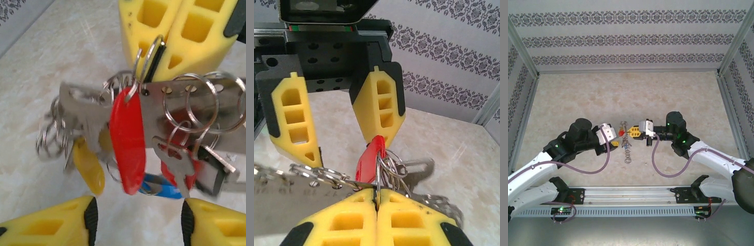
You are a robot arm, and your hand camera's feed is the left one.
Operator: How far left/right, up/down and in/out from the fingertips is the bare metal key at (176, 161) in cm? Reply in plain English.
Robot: 1.7 cm right, 1.8 cm up and 1.0 cm forward, relative to the hand.
